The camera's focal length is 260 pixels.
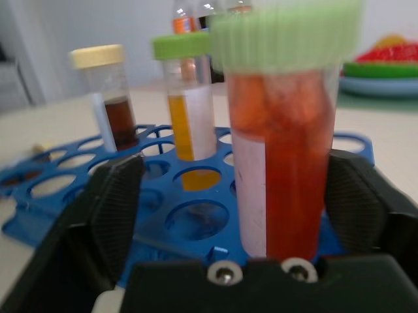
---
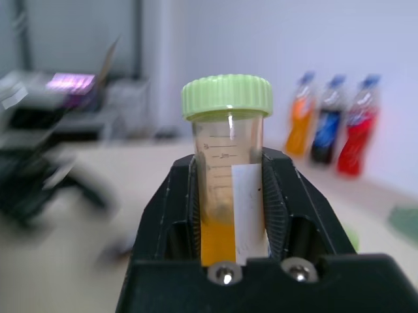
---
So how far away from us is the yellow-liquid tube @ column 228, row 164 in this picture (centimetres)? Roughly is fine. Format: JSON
{"estimate_cm": 9}
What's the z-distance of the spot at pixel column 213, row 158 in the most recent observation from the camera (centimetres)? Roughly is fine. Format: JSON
{"estimate_cm": 9}
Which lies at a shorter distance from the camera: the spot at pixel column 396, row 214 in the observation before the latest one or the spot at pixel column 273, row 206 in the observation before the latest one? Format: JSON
{"estimate": "spot at pixel column 396, row 214 in the observation before the latest one"}
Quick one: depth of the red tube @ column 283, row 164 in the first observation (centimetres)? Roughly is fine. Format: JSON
{"estimate_cm": 7}
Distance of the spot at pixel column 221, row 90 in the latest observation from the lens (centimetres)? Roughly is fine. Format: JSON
{"estimate_cm": 8}
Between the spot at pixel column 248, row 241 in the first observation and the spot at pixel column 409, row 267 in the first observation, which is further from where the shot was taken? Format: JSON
{"estimate": "spot at pixel column 248, row 241 in the first observation"}
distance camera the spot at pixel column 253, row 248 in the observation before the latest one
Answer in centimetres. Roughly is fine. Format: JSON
{"estimate_cm": 9}
